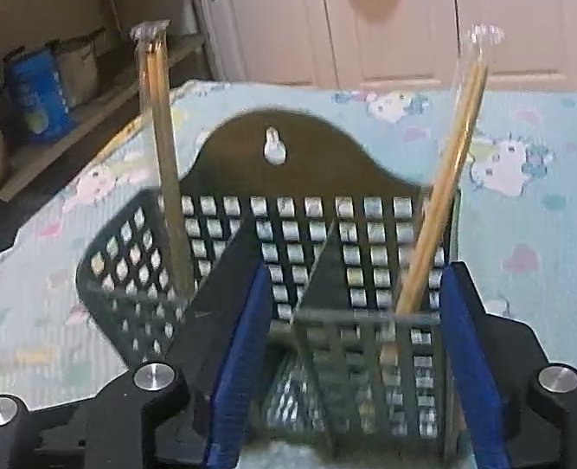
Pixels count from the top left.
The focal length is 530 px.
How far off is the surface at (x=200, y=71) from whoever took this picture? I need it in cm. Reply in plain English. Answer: Seen from the camera, the surface at (x=200, y=71) lies at a depth of 176.1 cm.
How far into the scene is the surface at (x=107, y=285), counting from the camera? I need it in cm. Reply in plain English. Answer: The distance from the camera to the surface at (x=107, y=285) is 27.2 cm.
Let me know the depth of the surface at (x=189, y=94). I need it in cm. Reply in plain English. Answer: From the viewpoint of this photo, the surface at (x=189, y=94) is 69.6 cm away.
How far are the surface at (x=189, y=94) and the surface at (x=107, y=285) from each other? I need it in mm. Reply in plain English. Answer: A straight line from the surface at (x=189, y=94) to the surface at (x=107, y=285) would be 478 mm long.
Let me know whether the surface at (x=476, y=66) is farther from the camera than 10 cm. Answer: yes
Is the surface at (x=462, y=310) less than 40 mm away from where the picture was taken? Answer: no
